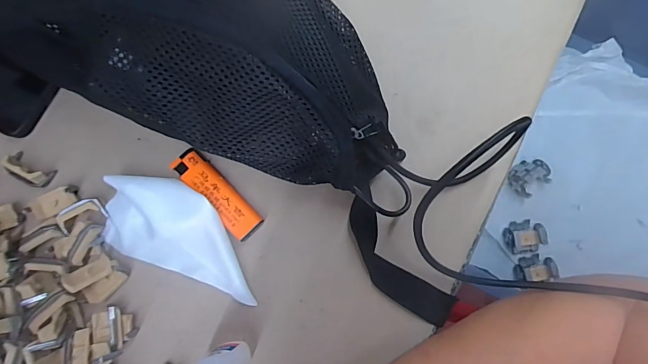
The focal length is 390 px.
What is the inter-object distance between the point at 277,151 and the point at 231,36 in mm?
76

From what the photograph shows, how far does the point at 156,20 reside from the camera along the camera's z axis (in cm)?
22.1

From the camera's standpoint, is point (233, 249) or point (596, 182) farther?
point (596, 182)

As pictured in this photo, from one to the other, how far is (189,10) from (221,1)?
0.071 feet

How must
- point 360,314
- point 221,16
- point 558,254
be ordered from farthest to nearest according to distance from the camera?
point 558,254 > point 360,314 > point 221,16

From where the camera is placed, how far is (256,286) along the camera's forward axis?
296 mm

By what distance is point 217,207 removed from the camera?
29.0 centimetres

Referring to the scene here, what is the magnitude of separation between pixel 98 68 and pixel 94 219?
0.437 ft

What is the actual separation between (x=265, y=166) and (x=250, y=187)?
1.96 inches

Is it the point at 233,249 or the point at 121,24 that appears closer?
the point at 121,24

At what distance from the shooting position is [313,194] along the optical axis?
298 millimetres

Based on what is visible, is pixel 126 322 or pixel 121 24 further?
pixel 126 322

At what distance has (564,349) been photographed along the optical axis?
0.238 m

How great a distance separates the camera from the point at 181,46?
217 mm

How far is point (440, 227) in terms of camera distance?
286mm

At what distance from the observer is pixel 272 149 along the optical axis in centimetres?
25.3

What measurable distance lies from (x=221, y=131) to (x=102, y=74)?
0.078 metres

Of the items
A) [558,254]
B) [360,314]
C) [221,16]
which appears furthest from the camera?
[558,254]

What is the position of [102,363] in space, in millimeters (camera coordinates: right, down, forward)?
(-157, 129, 275)

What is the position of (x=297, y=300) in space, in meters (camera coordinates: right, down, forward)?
(-0.020, 0.090, 0.295)

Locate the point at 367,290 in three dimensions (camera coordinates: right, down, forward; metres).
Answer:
(0.032, 0.081, 0.290)

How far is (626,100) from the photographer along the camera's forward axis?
54.7cm

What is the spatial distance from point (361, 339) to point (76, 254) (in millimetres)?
223
